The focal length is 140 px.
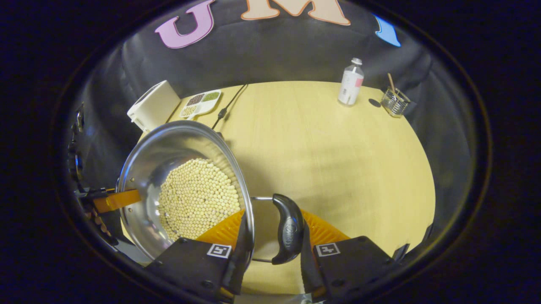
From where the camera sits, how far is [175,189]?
7.34 inches

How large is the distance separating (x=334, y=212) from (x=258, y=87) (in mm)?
515

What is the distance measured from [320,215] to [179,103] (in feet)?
2.294

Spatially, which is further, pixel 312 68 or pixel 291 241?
pixel 312 68

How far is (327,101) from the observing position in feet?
1.264

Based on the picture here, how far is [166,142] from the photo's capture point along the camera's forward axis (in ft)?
0.556

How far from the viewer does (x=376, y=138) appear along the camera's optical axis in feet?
0.961

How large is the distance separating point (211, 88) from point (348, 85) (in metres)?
0.525

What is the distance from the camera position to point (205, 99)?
43.0 cm

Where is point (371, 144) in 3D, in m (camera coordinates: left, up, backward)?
(-0.261, 0.033, -0.285)

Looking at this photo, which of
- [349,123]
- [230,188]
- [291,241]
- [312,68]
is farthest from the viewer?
[312,68]

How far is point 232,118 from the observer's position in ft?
1.234

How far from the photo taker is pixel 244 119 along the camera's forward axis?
36.7 centimetres

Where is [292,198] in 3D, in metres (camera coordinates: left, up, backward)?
(-0.040, -0.092, -0.245)

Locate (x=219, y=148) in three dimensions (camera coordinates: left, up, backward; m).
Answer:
(0.061, 0.009, -0.150)

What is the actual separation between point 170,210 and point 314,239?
9.17 inches

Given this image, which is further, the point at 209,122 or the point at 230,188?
the point at 209,122

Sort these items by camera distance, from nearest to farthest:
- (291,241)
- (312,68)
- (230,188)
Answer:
(291,241)
(230,188)
(312,68)

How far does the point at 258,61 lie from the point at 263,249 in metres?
0.616

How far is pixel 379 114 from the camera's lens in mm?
342

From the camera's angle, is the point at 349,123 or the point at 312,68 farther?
the point at 312,68

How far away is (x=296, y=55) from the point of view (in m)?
0.354

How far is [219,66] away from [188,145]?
428 millimetres
